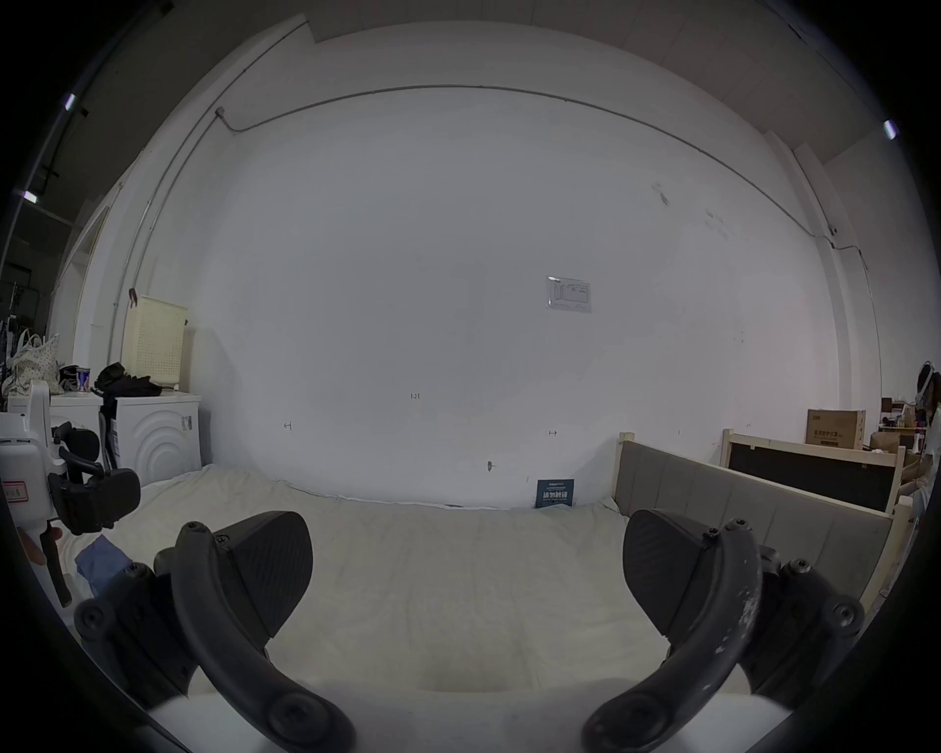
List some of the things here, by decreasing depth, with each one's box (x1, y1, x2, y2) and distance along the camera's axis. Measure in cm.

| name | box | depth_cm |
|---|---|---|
| white paper sign | [546, 276, 591, 313] | 120.0 |
| dark blue book | [535, 479, 574, 508] | 115.0 |

